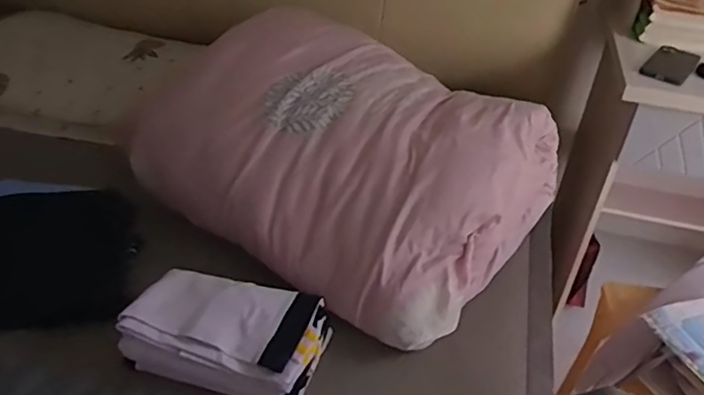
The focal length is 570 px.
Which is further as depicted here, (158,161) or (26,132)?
(26,132)

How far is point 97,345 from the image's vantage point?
842mm

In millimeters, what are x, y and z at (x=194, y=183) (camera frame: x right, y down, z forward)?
(-261, -24, 966)

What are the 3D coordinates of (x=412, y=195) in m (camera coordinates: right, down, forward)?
(0.090, -0.003, 0.831)

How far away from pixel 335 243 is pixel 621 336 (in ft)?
1.605

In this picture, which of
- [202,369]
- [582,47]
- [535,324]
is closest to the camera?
[202,369]

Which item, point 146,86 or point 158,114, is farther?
point 146,86

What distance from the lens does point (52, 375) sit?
31.40 inches

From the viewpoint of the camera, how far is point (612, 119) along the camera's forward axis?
1.546 m

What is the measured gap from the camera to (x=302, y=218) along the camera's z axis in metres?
0.875

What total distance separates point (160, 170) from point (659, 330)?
824 mm

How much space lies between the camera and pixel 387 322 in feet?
2.611

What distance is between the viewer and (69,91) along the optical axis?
1.293m

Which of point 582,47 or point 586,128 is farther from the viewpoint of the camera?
point 586,128

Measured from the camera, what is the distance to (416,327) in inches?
31.11

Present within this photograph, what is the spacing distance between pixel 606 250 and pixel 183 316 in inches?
55.46

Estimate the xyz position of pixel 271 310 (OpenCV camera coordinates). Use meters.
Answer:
(-0.110, 0.155, 0.788)

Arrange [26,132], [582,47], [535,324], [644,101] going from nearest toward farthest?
1. [535,324]
2. [644,101]
3. [26,132]
4. [582,47]

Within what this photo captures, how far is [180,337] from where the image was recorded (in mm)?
744

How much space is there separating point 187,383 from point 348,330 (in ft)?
0.761

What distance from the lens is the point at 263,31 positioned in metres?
1.079

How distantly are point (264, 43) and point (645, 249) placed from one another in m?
1.315

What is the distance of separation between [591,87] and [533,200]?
0.673 m
